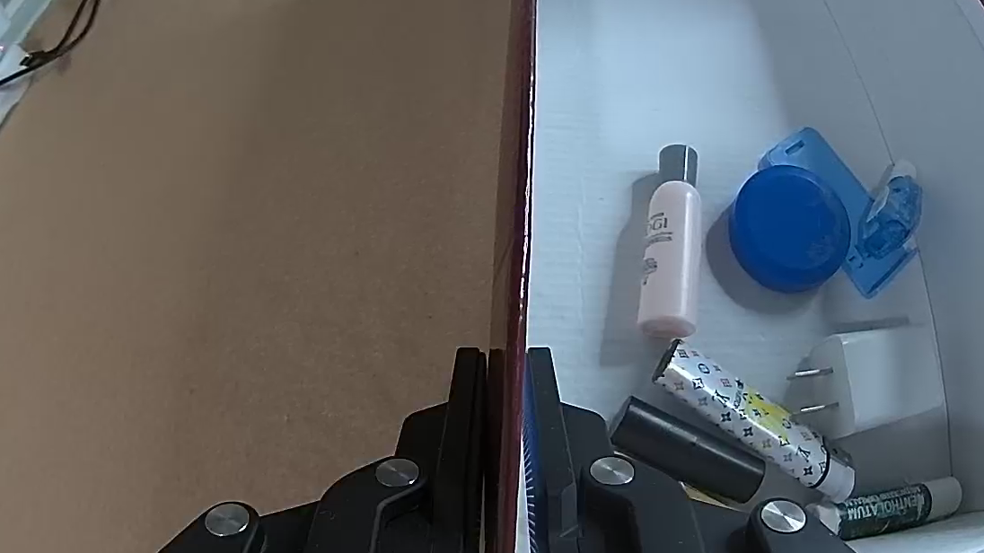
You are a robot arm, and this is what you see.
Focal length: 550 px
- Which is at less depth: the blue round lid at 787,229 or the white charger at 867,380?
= white charger
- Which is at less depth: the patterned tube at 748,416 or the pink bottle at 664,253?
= patterned tube
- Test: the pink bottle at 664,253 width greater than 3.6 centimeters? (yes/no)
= no
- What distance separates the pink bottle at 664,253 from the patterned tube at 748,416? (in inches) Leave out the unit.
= 2.4
